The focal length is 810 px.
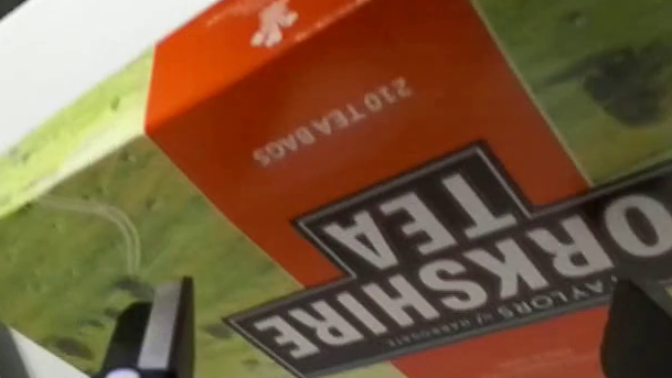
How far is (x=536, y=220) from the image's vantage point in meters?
0.182

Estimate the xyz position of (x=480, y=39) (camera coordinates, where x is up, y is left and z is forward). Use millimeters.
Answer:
(27, -25, 148)

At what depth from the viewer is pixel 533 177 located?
17.2 cm

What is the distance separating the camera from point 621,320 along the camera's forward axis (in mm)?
163

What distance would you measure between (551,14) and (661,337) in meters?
0.059

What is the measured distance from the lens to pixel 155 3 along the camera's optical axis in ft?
1.347

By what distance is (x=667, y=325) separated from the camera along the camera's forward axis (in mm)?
144

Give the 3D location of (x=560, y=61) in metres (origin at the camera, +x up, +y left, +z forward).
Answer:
(0.023, -0.040, 0.151)

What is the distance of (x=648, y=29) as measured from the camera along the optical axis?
147mm

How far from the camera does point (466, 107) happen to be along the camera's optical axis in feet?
0.521

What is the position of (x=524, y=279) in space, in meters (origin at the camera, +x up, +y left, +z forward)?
(-0.022, -0.044, 0.196)

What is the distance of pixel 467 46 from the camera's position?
0.149m

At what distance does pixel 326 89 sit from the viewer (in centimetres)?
15.6

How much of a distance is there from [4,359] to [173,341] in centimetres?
39.2
